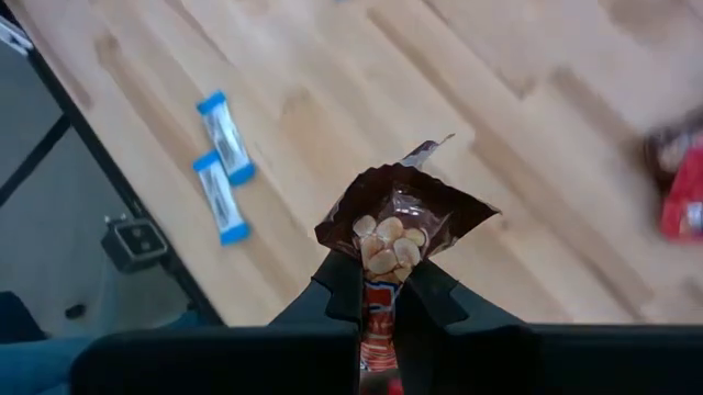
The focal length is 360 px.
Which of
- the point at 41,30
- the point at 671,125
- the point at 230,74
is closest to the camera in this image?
the point at 671,125

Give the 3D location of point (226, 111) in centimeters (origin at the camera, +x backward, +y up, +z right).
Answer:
(-36.7, 8.7, -12.7)

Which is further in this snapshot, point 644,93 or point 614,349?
point 644,93

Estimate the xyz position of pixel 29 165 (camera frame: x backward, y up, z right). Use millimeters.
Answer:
(-1608, 137, -1458)

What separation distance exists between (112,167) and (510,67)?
43.7 cm

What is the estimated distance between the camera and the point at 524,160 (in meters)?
0.30

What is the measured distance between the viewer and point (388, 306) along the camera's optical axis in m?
0.09

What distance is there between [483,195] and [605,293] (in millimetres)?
121

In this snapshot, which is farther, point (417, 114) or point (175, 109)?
point (175, 109)

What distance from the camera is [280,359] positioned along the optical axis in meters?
0.03

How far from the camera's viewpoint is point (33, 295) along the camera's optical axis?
63.68 inches

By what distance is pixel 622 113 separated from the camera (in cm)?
27.6

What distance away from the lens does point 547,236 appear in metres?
0.29

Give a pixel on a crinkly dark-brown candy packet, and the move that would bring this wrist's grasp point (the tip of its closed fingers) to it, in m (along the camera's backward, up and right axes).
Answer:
(401, 224), offset (0.020, 0.011, 0.002)

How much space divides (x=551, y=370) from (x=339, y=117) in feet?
1.05

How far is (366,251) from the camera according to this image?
88mm

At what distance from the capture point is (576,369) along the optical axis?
36mm

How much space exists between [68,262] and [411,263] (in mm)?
1941
